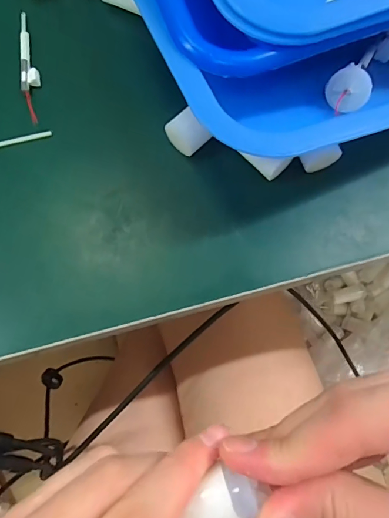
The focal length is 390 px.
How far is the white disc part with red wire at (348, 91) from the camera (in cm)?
19.6
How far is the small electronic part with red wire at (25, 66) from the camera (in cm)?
23.7
